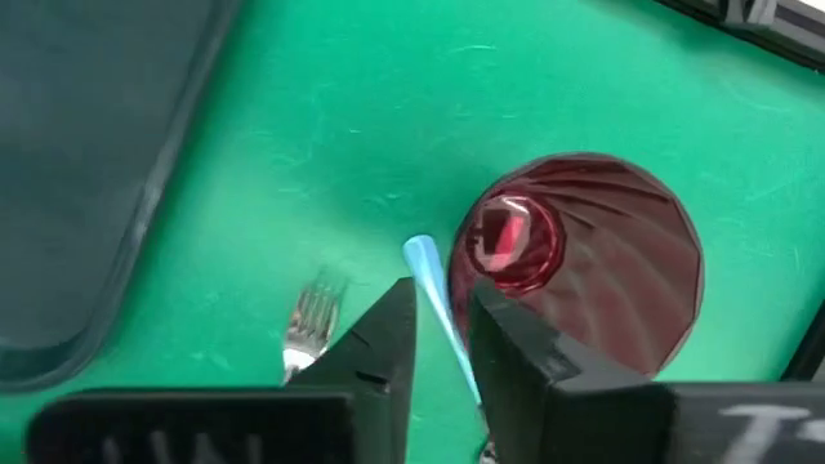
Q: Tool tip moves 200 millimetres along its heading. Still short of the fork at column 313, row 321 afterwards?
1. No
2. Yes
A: 1
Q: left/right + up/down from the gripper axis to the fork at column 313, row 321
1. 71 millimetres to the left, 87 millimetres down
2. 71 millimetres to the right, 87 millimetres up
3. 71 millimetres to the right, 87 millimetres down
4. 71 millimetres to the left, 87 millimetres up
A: 1
